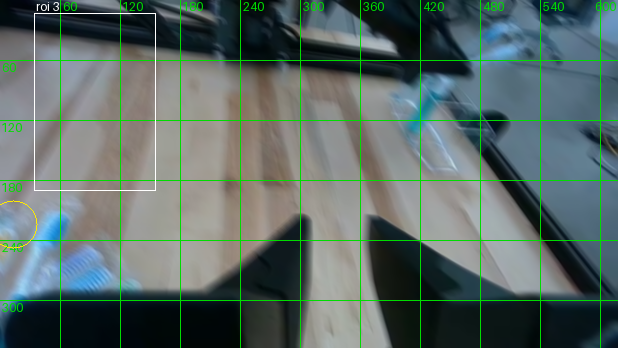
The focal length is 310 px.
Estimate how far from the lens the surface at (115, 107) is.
About 15.5 in from the camera.
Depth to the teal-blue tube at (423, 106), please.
18.6 in, roughly.
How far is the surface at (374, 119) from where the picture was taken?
The surface at (374, 119) sits about 20.0 in away.
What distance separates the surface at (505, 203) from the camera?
Its depth is about 17.2 in.
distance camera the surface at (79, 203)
11.5 in, roughly.
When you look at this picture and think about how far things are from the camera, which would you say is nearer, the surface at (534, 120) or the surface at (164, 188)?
The surface at (164, 188) is closest.
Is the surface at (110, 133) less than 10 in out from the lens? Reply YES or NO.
NO
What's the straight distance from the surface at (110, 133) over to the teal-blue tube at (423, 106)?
Looks like 16.6 in.
